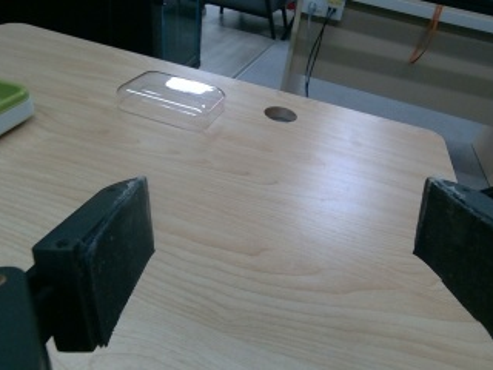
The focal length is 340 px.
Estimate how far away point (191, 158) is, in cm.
37.7
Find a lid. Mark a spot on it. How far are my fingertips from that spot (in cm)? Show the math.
Where the fingertips would meet: pixel (292, 204), depth ≈ 11.2 cm
Lid: pixel (171, 97), depth ≈ 43.4 cm
Forward = object depth − fingertip depth = 43.4 − 11.2 = 32.2 cm
Right of the fingertips ≈ -13.1 cm
Down from the fingertips ≈ -11.9 cm
Straight-line distance = √(forward² + right² + down²) = √(32.2² + (-13.1)² + (-11.9)²) = 36.7 cm
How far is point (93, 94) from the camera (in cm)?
45.9
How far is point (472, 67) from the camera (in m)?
1.30
